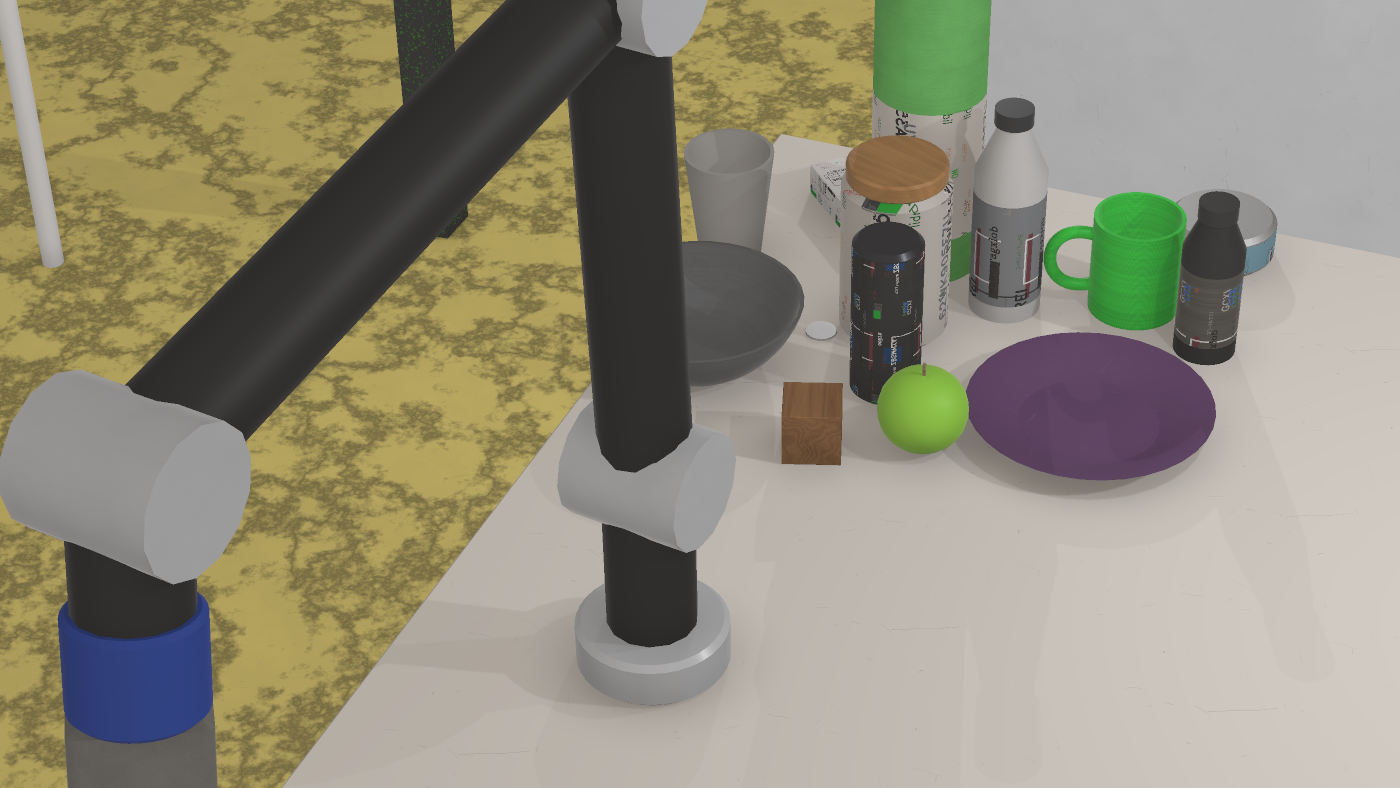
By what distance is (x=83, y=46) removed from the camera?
416.9 centimetres

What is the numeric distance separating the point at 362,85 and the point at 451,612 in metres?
2.268

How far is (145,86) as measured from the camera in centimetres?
406.8

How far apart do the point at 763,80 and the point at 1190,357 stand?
2.005 meters

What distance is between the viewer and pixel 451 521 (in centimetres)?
323.8

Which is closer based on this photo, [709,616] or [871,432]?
[709,616]

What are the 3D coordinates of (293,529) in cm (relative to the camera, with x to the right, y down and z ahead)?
(-47.2, 15.7, 323.1)

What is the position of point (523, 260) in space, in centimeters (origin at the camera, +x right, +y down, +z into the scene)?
(-23.3, -17.6, 367.9)

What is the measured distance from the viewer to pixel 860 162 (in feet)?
6.802

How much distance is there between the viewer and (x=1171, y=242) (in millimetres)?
2110

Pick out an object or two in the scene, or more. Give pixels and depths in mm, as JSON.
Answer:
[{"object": "block", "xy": [811, 423], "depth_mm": 1998}, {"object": "coin", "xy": [821, 330], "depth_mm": 2154}]

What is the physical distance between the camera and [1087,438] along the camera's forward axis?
203.4 cm

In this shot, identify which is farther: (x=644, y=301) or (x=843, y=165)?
(x=843, y=165)

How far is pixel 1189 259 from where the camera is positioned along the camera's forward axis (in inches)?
81.44

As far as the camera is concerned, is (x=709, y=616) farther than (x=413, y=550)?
No

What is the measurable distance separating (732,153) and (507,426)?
1.203 metres

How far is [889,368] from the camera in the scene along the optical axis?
2.052 metres

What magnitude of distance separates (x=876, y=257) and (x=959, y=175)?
18.4 centimetres
